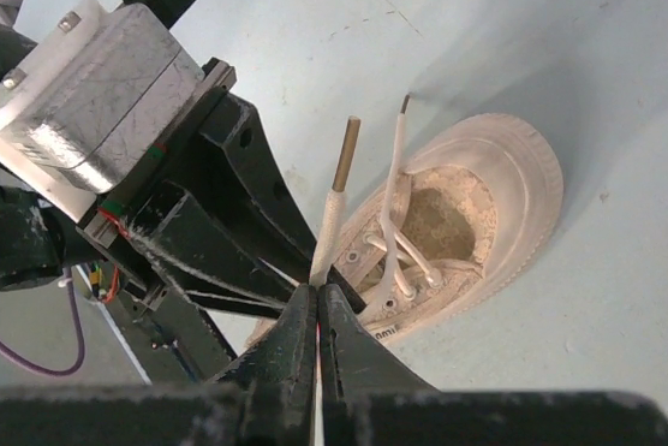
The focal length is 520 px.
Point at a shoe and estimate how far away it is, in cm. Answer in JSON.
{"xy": [476, 198], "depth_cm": 29.1}
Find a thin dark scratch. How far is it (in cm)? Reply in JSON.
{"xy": [419, 31], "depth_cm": 34.0}
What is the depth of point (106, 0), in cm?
49.9
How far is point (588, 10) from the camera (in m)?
0.29
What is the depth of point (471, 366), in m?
0.36
